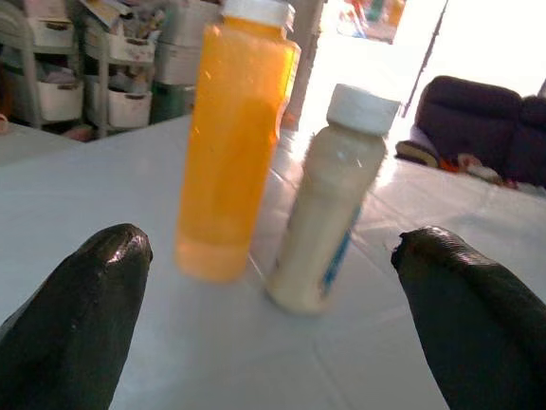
the white nozzle cap near x=357, y=109 tip-to-tip length (cm): 3
true width of the white nozzle cap near x=357, y=109 (cm): 2
distance from camera to the yellow squeeze bottle near x=248, y=64 (cm): 20
the white nozzle cap near x=357, y=109 distance to camera (cm): 19
